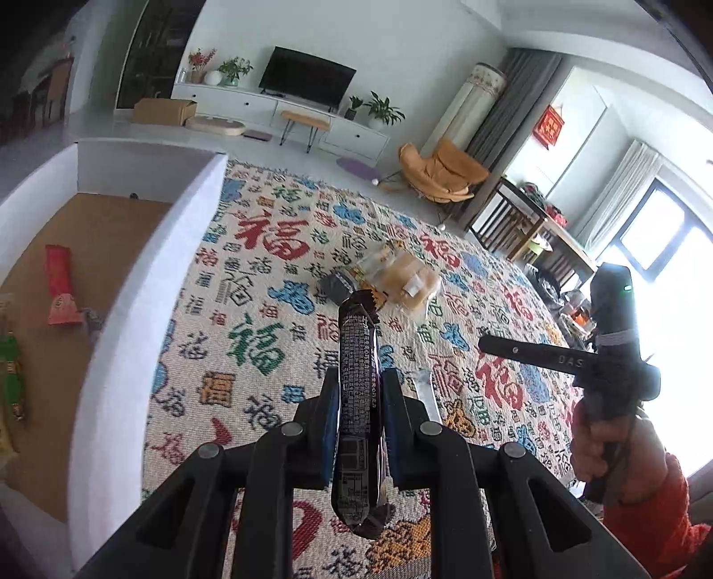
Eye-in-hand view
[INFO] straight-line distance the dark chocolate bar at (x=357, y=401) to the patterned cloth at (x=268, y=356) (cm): 18.5
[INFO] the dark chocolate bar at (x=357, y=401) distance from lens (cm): 10.4
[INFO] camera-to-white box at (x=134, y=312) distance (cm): 13.8
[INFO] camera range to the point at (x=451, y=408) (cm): 32.2
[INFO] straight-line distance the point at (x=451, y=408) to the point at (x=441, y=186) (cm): 207.8
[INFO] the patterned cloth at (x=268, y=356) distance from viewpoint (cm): 26.5
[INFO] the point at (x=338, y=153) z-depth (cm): 246.0
